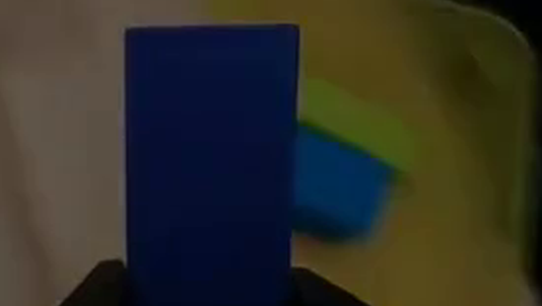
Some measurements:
Question: How far is the blue bar at 209,243 from where the picture was taken? Reply in plain English.
Answer: Close to 8 centimeters.

Question: What's the z-distance of the spot at 343,129 from the camera? Reply in plain English.
Answer: 26 centimeters from the camera.

Question: Estimate the distance that separates the blue bar at 209,243 and the spot at 115,184. Reply in plain English.
Answer: It comes to 18 centimeters.

